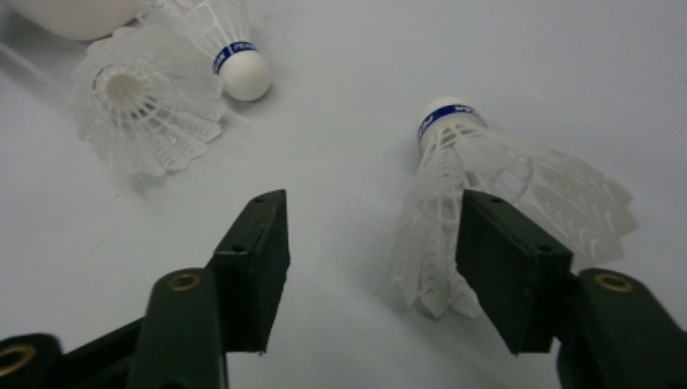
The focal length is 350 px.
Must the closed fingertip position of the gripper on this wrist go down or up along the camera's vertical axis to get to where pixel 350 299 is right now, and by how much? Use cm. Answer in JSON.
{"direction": "down", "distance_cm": 3.1}

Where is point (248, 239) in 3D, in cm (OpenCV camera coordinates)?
(-1.9, 0.9, 7.2)

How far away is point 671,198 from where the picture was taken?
124 mm

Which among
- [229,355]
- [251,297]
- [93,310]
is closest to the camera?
[251,297]

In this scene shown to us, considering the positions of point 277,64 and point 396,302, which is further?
point 277,64

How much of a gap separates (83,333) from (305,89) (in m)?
0.146

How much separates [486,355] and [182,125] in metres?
0.175

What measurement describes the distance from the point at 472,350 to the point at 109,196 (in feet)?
0.569

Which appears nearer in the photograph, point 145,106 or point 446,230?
point 446,230

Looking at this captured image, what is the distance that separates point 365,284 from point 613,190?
97 millimetres

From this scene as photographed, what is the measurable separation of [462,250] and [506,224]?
1.8 centimetres

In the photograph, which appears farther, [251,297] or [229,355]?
[229,355]

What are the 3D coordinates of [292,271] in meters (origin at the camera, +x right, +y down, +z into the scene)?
(-0.019, 0.030, 0.135)

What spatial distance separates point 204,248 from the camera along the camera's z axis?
0.147 metres

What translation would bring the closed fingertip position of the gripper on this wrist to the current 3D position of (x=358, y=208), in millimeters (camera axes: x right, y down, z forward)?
(-2, -1, 32)

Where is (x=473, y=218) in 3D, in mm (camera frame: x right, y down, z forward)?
(33, 6, 87)

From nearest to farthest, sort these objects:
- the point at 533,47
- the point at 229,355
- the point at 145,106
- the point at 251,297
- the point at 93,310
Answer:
1. the point at 251,297
2. the point at 229,355
3. the point at 93,310
4. the point at 533,47
5. the point at 145,106

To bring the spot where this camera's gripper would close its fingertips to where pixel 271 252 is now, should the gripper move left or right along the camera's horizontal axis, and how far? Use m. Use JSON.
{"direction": "left", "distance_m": 0.025}

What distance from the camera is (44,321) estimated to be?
0.463 feet

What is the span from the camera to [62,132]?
0.672 feet

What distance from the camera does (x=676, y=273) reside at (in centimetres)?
11.2

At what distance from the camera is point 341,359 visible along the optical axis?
116 mm

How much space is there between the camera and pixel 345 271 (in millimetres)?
131

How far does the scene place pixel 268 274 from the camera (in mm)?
76

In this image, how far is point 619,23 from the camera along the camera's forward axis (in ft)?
0.570

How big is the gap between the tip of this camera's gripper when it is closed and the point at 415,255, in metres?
0.029

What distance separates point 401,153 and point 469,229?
7.1 centimetres
